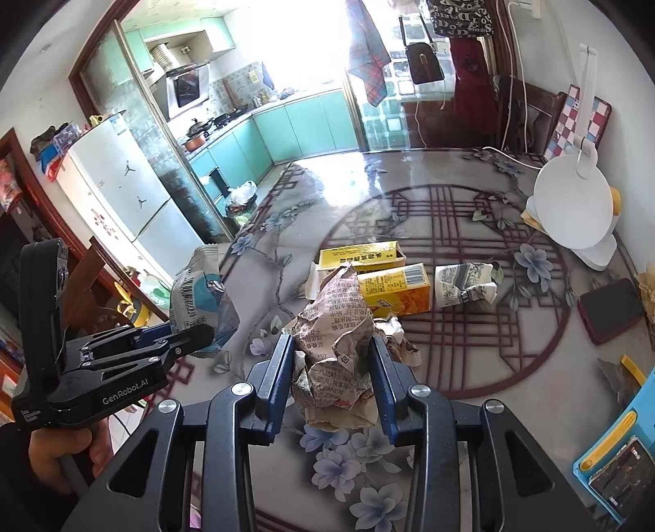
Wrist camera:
Operator: Distance between the range hood @ (188, 88) and the floral table @ (409, 197) please
A rough figure will do. Reply in plain English.
Robot: About 2779 millimeters, straight-line.
Operator: Would you say the spot at pixel (355, 303) is behind the range hood @ (188, 88), depth-wise, from the camera's view? Return a boolean.
Robot: False
Operator: the spot at pixel (145, 161) further from lens than the floral table @ (409, 197)
Return a boolean.
Robot: True
